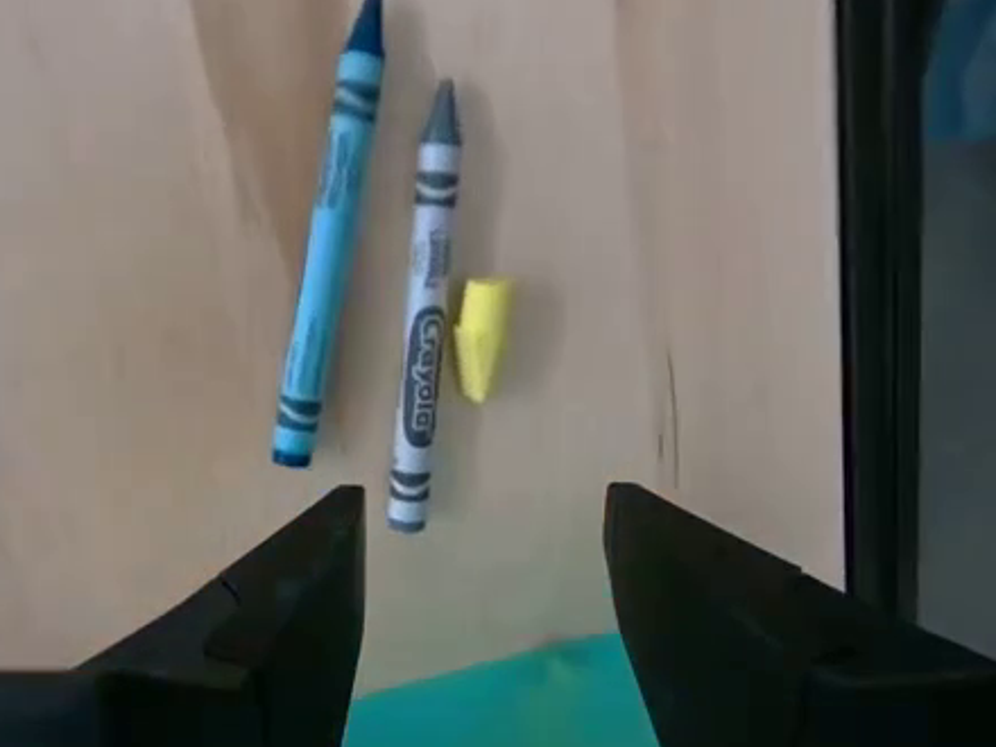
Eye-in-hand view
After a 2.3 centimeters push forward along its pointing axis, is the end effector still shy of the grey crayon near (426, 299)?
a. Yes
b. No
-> a. Yes
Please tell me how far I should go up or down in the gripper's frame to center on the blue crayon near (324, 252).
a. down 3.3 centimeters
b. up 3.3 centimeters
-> b. up 3.3 centimeters
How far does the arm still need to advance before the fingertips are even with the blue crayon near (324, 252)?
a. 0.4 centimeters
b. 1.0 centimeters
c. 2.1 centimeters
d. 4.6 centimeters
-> d. 4.6 centimeters
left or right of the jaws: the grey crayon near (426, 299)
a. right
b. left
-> b. left
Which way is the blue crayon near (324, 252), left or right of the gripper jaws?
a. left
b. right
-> a. left
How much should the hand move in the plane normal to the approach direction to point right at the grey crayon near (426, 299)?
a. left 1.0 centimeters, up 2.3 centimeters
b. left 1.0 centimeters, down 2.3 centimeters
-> a. left 1.0 centimeters, up 2.3 centimeters
